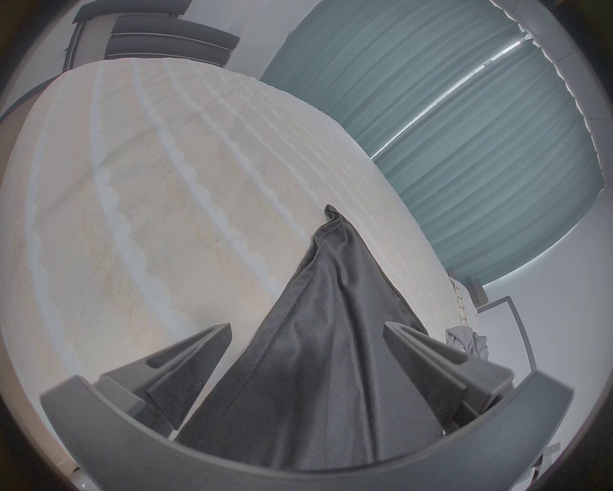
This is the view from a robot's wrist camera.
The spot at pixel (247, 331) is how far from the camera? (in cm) 11.0 centimetres.
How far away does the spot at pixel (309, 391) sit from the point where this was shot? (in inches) 4.2 inches.
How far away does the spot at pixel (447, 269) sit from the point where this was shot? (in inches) 53.3 inches.
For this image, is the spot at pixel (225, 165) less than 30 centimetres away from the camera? Yes.
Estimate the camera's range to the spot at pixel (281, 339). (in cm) 11.7 centimetres.
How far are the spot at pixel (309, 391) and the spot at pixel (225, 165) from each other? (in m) 0.239 metres.
